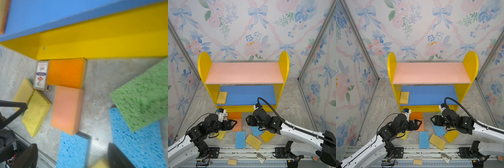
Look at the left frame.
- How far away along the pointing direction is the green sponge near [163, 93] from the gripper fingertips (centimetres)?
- Around 7.5 centimetres forward.
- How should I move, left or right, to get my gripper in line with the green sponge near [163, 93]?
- right
